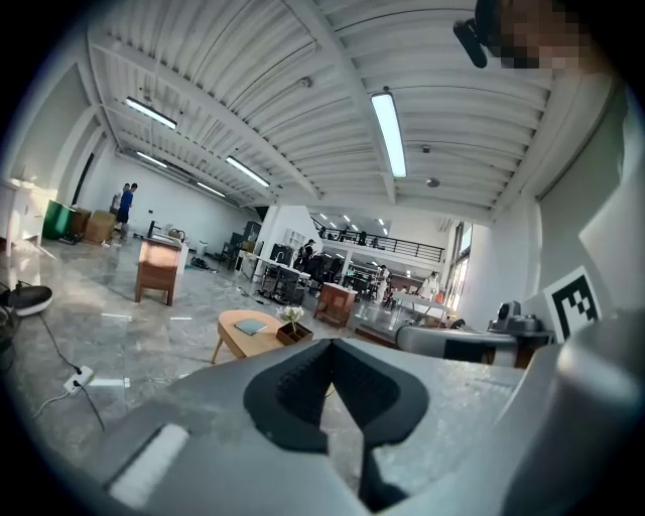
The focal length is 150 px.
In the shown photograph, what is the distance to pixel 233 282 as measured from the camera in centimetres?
341.5

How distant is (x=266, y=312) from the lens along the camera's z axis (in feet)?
7.937

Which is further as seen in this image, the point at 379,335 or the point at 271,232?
the point at 271,232

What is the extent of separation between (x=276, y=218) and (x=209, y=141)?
108.64 inches

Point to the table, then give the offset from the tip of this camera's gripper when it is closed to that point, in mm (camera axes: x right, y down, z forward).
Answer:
(241,332), offset (-575, 404, 759)

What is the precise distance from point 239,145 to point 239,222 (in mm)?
3067

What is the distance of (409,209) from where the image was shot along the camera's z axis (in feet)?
8.436

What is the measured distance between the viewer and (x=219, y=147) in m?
2.504

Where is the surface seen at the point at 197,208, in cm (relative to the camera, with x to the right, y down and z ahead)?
(-440.8, -184.8, 402.5)

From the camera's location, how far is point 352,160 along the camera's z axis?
2.254 m

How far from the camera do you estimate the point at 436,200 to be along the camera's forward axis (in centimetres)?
228.8

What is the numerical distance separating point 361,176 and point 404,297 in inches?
102.81

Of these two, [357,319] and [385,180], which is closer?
[385,180]

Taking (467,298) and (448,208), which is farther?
(467,298)

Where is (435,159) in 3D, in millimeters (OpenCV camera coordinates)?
(1462, -1397, 1558)

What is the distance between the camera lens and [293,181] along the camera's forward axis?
138.94 inches

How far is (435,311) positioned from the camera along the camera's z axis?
2.756m

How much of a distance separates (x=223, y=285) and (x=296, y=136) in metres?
3.238
